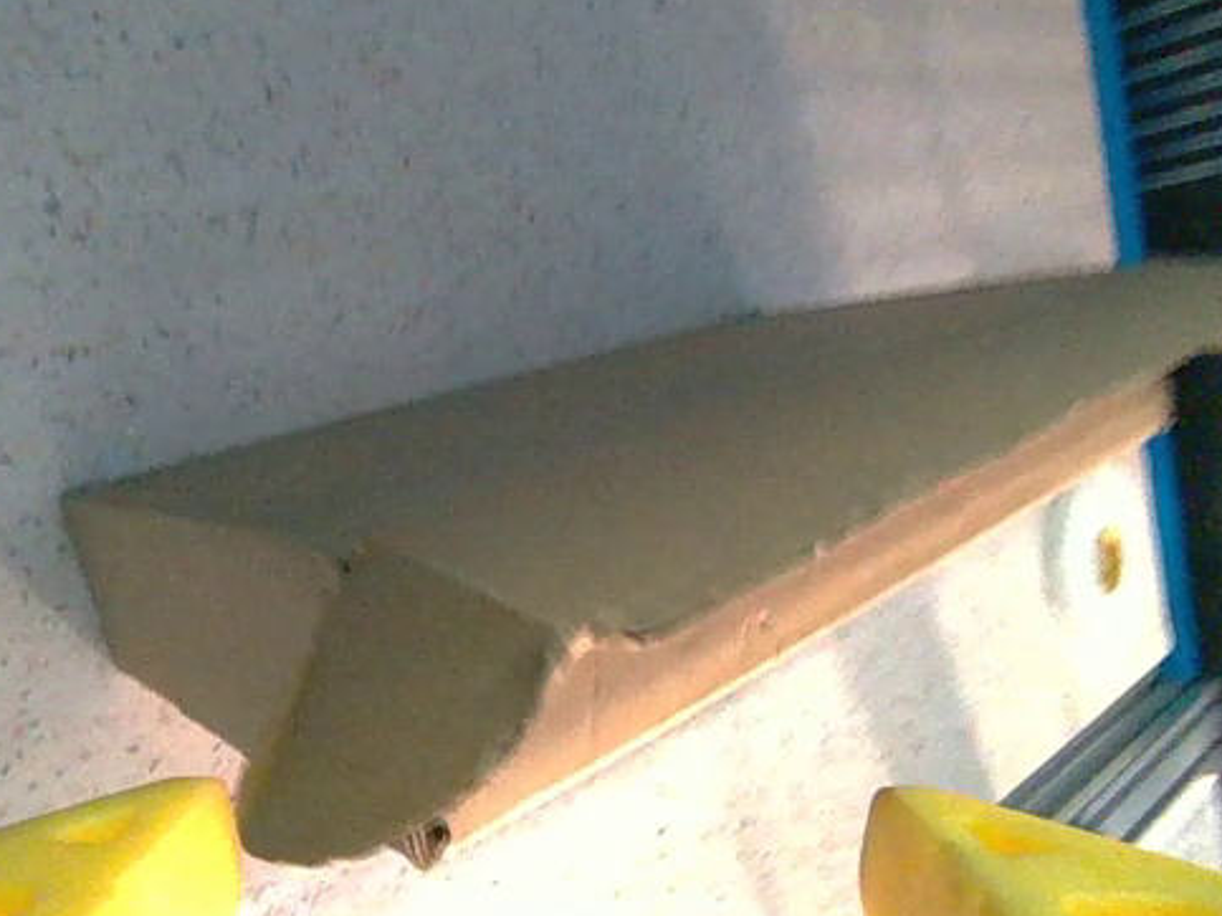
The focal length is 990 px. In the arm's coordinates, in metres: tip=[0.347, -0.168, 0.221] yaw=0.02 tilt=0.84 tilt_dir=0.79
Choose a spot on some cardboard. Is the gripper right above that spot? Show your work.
Cardboard: pixel (436, 603)
Spot straight below the gripper: (426, 791)
Offset right in the picture ~ 0.004 m
Offset up in the picture ~ 0.021 m
Picture right, in the arm's axes = (cos(yaw), sin(yaw)) = (cos(0.02), sin(0.02)) = (1.000, 0.020)
Picture up, in the arm's axes = (-sin(yaw), cos(yaw)) = (-0.020, 1.000)
Move = offset right * picture right + offset up * picture up = 0.004 * (1.000, 0.020) + 0.021 * (-0.020, 1.000) = (0.004, 0.021) m
Target = tip + move = (0.347, -0.168) + (0.004, 0.021) = (0.351, -0.147) m
Length of the move = sqrt(0.004**2 + 0.021**2) = 0.021 m
Lined up (within 0.02 m)? 0.021 >= 0.02, so no
